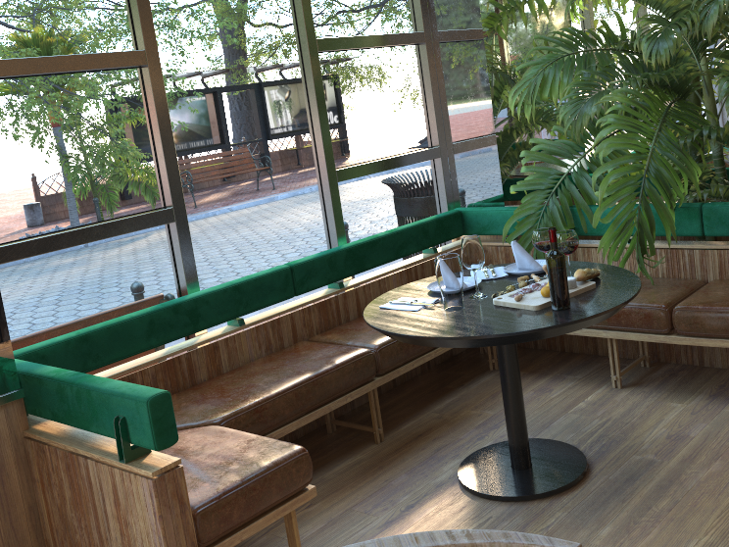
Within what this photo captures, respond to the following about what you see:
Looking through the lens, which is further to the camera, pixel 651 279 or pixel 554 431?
pixel 651 279

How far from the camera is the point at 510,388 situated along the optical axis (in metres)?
3.50

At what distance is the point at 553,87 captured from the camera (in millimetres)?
4733

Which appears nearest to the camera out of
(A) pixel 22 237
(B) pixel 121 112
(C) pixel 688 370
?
(A) pixel 22 237

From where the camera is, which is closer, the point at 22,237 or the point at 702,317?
the point at 22,237

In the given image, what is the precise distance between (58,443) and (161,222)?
124 cm

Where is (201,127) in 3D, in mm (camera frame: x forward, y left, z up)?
(4092, 764, 684)

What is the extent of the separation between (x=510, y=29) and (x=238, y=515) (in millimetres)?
3447

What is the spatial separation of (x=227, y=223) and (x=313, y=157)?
657 mm

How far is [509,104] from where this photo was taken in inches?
193

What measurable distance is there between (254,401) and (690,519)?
168 centimetres

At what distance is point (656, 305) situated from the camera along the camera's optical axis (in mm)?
3965

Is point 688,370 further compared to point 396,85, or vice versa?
point 396,85

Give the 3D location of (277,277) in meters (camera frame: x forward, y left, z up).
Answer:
(4.20, 0.41, -0.02)

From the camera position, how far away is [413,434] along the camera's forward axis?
4164mm

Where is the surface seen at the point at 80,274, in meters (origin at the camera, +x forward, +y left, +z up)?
(3.70, 1.17, 0.00)

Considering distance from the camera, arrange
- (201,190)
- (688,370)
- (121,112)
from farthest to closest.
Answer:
(688,370) > (201,190) > (121,112)

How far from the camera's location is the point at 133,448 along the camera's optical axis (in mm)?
2685

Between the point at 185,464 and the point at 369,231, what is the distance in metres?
2.20

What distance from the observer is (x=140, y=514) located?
8.73 feet

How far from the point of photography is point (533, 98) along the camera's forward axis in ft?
15.7

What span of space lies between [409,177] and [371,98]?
547 millimetres

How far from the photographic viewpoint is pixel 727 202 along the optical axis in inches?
163
